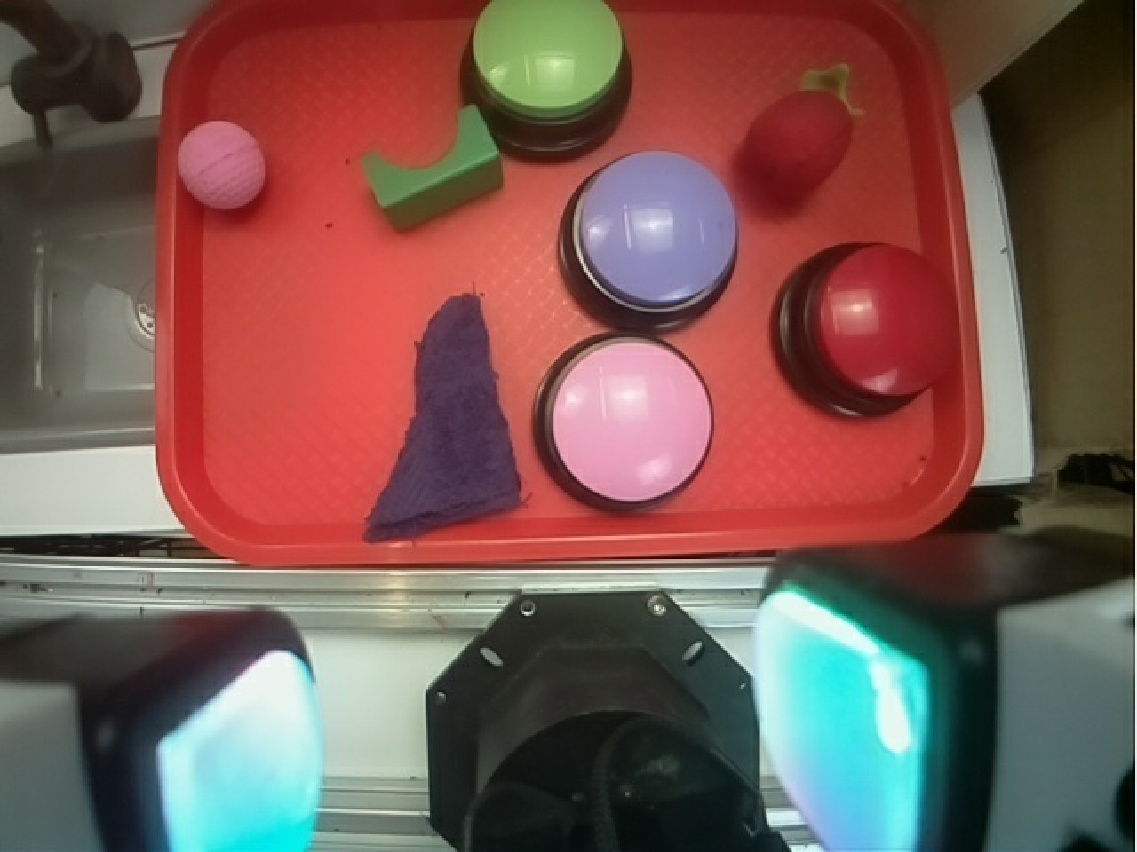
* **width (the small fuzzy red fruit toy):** 5.6cm
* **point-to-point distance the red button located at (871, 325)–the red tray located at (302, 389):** 27.5cm
